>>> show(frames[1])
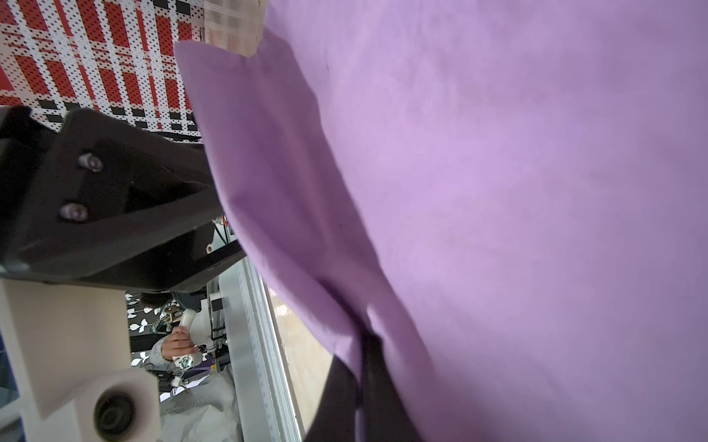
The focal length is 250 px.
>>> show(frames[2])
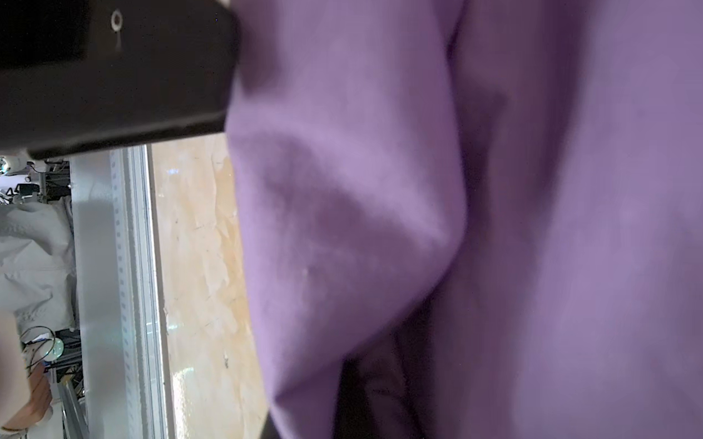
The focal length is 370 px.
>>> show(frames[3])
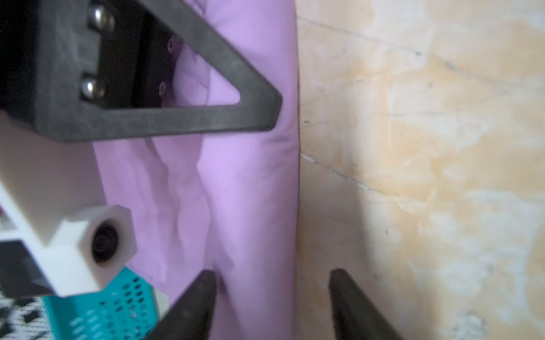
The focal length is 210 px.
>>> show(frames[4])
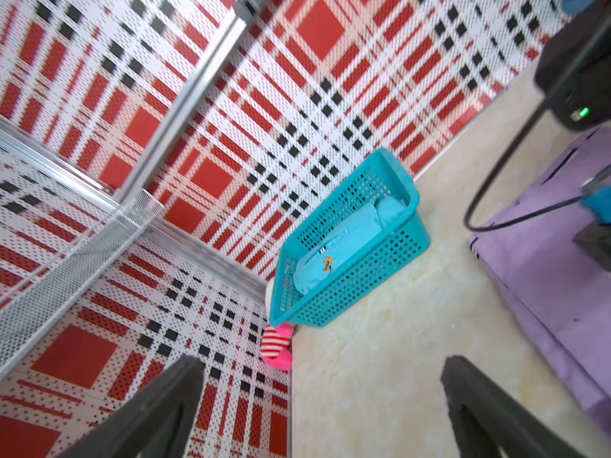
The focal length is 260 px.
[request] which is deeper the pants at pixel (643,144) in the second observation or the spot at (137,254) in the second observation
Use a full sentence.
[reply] Of the pants at pixel (643,144) in the second observation and the spot at (137,254) in the second observation, the camera is farther from the spot at (137,254) in the second observation.
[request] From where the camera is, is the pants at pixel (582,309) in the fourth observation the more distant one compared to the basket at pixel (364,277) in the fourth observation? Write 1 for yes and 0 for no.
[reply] 0
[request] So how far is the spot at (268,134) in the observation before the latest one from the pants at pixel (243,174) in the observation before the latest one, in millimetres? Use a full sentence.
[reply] The actual distance between the spot at (268,134) in the observation before the latest one and the pants at pixel (243,174) in the observation before the latest one is close to 18 mm.
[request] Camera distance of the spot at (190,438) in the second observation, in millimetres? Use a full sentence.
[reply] The spot at (190,438) in the second observation sits 243 mm from the camera.
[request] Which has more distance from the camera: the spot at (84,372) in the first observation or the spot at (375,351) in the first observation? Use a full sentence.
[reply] From the camera's viewpoint, the farther of the spot at (375,351) in the first observation and the spot at (84,372) in the first observation is the spot at (84,372) in the first observation.
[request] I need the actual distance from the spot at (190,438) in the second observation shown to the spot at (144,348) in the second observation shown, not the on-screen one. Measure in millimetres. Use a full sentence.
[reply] The distance separating the spot at (190,438) in the second observation shown and the spot at (144,348) in the second observation shown is roughly 101 mm.
